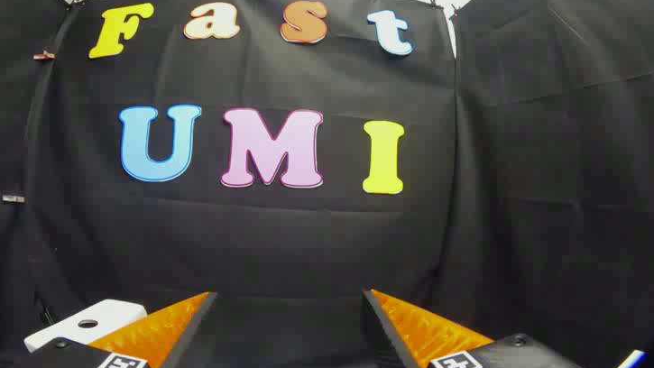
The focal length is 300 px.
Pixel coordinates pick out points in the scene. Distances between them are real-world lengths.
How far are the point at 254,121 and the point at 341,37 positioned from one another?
0.56 m

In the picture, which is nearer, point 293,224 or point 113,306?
point 113,306

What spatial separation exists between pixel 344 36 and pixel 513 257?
117.9 cm

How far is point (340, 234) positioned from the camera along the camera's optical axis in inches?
41.35

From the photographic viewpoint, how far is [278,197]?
100.7cm

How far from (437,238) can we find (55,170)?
1603 millimetres

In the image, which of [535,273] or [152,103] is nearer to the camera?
[535,273]

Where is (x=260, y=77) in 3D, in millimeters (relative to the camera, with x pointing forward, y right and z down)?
(1029, -246, -464)

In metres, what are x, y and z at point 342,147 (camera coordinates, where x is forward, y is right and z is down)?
(1.077, 0.058, -0.153)

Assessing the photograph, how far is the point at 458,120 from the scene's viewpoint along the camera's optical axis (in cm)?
115.4

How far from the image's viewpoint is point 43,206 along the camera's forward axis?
778mm

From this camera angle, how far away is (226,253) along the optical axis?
3.120 feet

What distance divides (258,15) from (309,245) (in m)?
1.09

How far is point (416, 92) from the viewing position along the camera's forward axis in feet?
3.79

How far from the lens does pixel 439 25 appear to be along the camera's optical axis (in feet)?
3.89

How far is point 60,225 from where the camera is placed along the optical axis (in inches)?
31.51

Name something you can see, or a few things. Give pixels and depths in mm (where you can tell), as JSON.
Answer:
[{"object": "white tank", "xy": [94, 321], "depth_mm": 436}, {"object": "small square marker", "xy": [121, 366]}]

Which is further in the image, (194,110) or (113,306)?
(194,110)
